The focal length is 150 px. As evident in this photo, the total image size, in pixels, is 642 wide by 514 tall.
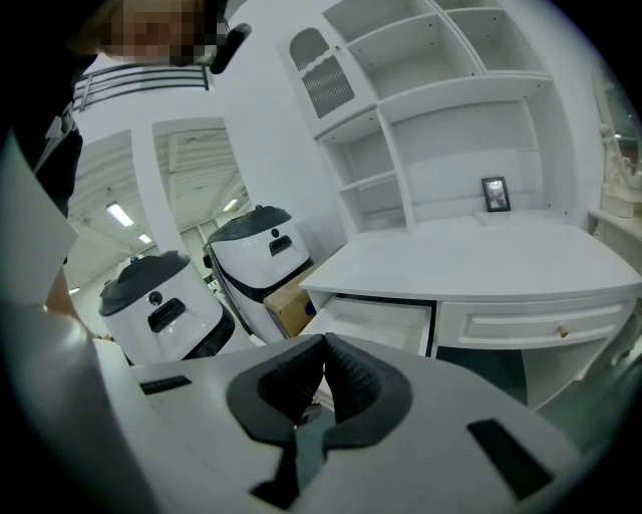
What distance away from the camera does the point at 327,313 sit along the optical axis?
21.49 inches

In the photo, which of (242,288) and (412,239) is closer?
(412,239)

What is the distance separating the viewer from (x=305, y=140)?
90.5 centimetres

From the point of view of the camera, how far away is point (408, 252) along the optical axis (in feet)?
1.493

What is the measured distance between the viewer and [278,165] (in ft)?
3.713

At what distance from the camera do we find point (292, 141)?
96.0cm

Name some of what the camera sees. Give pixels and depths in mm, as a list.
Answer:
- open drawer [377, 315]: 485 mm

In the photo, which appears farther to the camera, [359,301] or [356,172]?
[356,172]

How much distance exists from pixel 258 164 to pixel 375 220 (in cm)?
121.8

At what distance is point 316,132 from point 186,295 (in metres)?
0.936

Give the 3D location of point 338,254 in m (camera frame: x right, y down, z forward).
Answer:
(0.067, -0.012, 0.654)

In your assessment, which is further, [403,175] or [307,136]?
[307,136]

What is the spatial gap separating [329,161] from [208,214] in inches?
215.96

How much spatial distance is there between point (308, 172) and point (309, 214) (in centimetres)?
32.3

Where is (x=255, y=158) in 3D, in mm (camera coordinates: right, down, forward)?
(-657, -960, 1239)

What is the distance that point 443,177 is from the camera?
0.576 m

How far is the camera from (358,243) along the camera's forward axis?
2.293 ft

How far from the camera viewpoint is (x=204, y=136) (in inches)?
60.73
